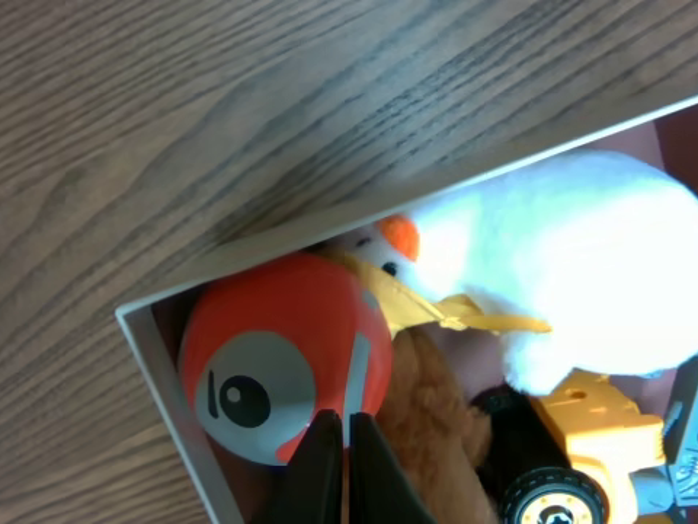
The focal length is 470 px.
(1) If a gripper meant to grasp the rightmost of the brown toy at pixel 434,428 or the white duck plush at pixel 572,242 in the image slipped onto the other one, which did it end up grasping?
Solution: the brown toy
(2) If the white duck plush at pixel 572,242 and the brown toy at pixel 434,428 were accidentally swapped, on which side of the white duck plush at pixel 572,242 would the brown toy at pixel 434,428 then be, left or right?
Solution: right
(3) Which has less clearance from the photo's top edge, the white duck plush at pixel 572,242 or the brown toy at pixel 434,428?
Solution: the white duck plush
